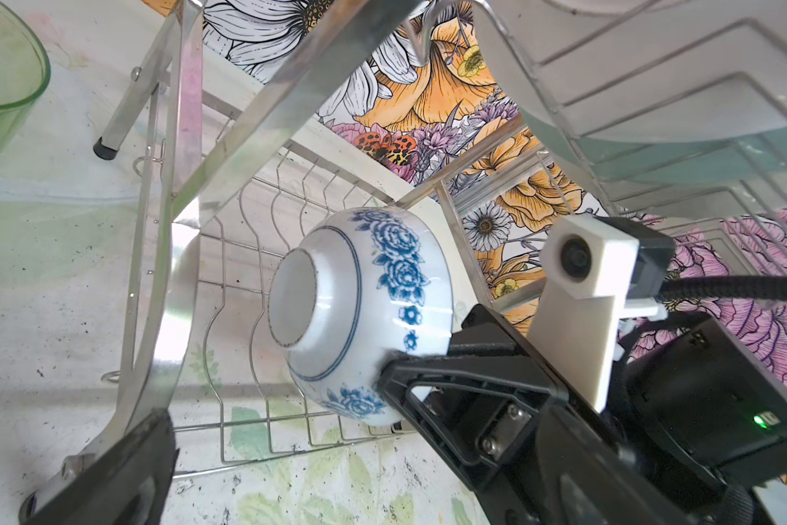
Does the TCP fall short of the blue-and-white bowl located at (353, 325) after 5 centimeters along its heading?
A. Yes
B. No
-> A
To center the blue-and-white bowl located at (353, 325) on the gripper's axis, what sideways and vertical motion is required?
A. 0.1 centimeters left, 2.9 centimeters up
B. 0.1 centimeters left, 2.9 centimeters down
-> B
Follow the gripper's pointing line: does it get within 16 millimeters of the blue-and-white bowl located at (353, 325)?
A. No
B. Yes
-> A
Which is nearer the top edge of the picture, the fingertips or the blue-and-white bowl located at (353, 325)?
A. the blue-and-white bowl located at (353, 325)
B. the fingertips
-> A
